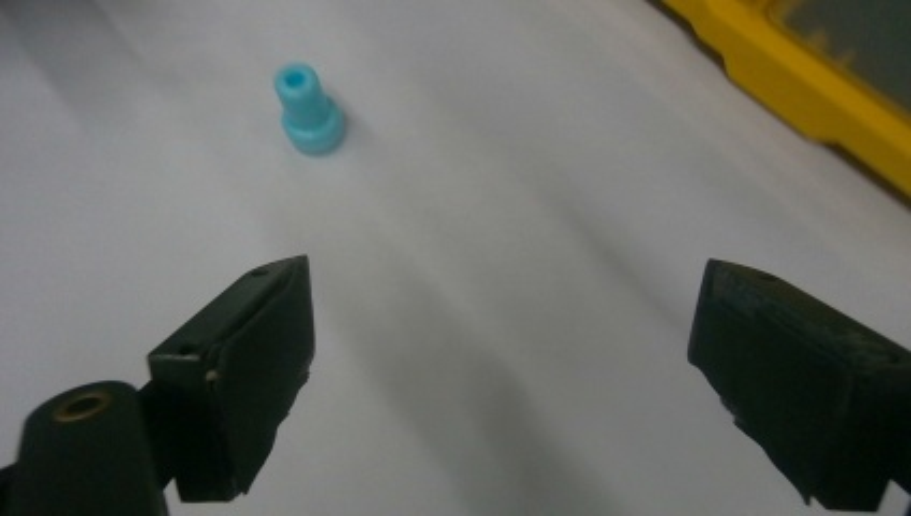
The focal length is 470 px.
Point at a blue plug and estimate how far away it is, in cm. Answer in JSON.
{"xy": [312, 117], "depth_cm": 19.5}
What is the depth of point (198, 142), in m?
0.22
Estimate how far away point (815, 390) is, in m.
0.07
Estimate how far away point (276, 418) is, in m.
0.08
